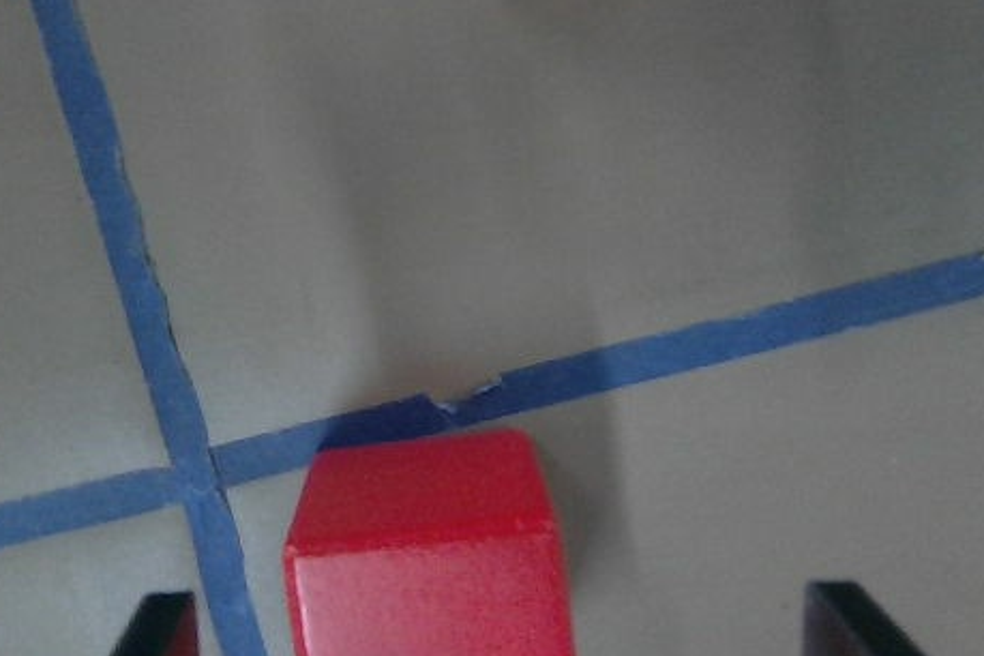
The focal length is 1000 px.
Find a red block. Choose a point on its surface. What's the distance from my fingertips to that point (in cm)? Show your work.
Where the fingertips would meet: at (493, 607), depth: about 16.0 cm
Red block: at (423, 558), depth: about 17.1 cm
Forward = object depth - fingertip depth = 17.1 - 16.0 = 1.1 cm
Right of the fingertips: about -1.1 cm
Down from the fingertips: about -0.5 cm
Distance = sqrt(forward^2 + right^2 + down^2) = sqrt(1.1^2 + (-1.1)^2 + (-0.5)^2) = 1.6 cm
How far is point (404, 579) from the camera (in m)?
0.171
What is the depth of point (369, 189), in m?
0.212
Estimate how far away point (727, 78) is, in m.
0.208
